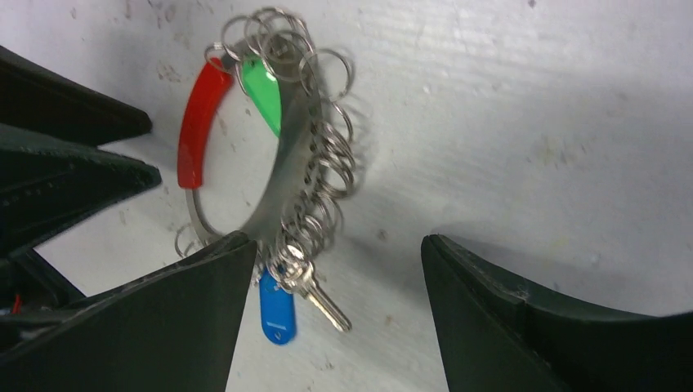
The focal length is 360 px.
Q: Depth reading at the point at [614, 206]?
A: About 0.118 m.
Q: Is the point at [220, 31] nearer to the camera than the point at [154, 347], or the other way round?
A: The point at [154, 347].
Q: How far into the scene is the point at [498, 286], counting from the camera?
A: About 0.085 m.
